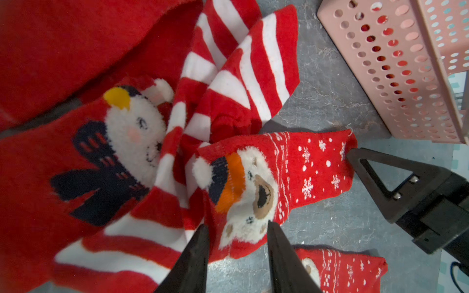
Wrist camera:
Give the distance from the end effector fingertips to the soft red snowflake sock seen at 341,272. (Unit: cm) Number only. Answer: 22.0
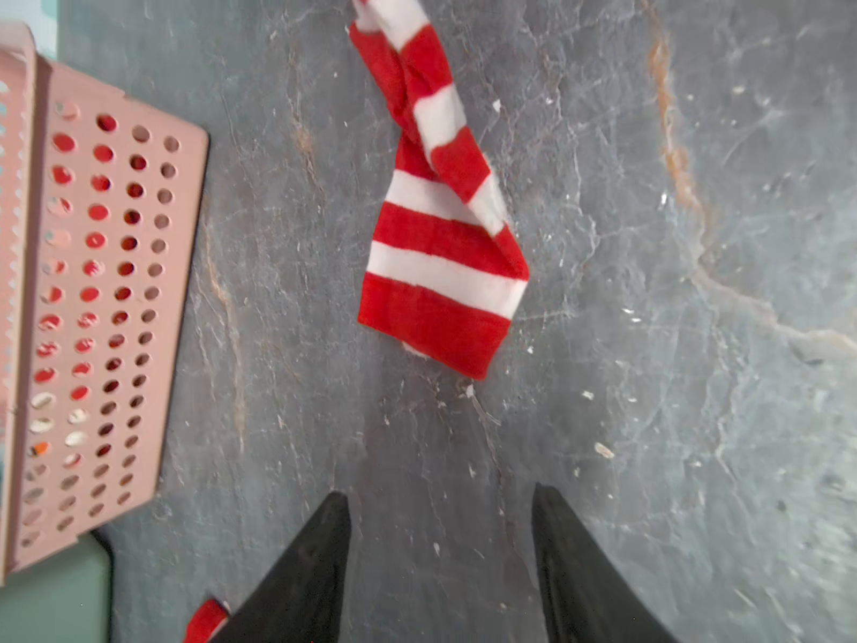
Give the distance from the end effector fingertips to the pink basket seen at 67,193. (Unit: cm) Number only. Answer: 23.2
